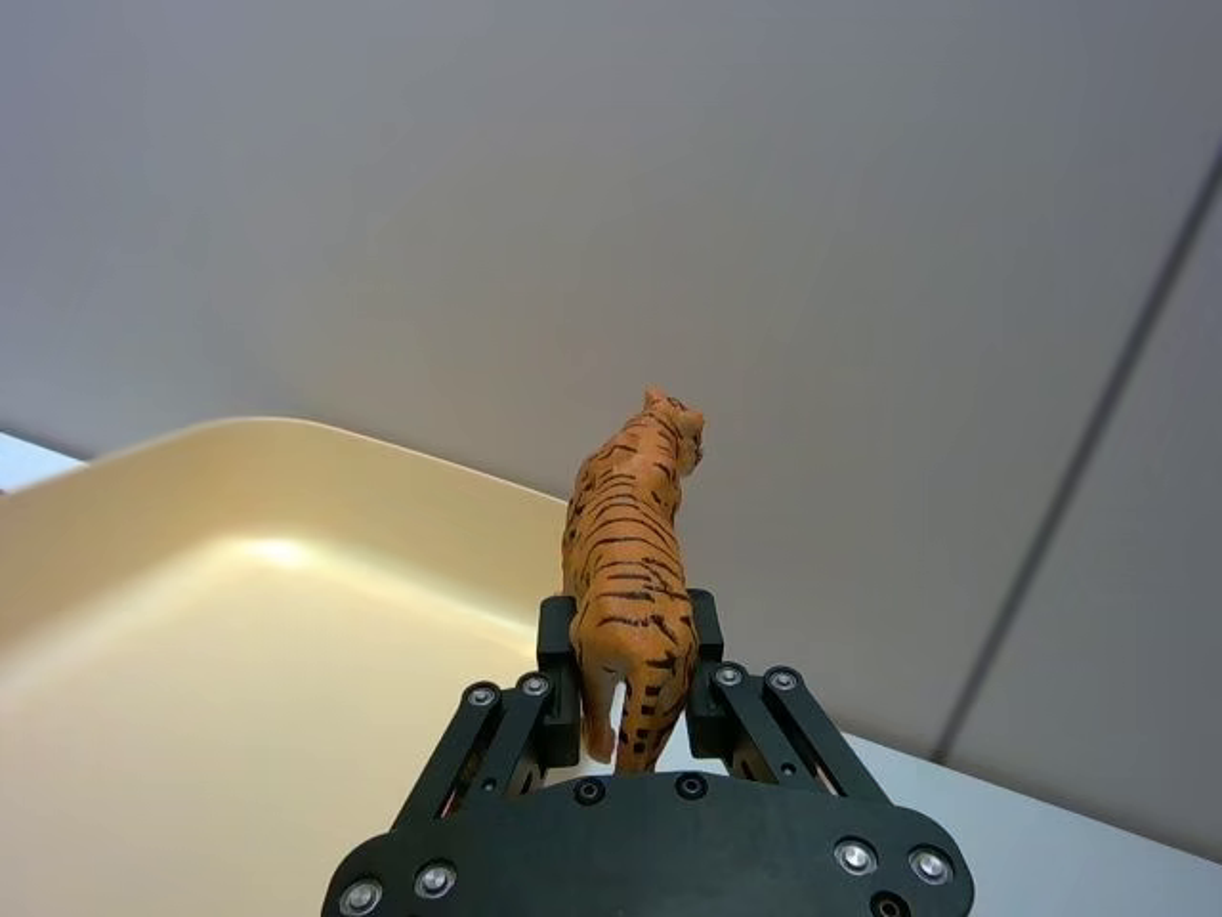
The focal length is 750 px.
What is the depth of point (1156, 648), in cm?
33.1
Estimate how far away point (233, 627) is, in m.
0.382
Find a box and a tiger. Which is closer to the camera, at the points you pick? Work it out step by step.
Box: at (231, 575), depth: about 41.3 cm
Tiger: at (634, 554), depth: about 16.3 cm
Depths: 16.3 < 41.3
Closer to the camera: tiger
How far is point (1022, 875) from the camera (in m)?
0.331
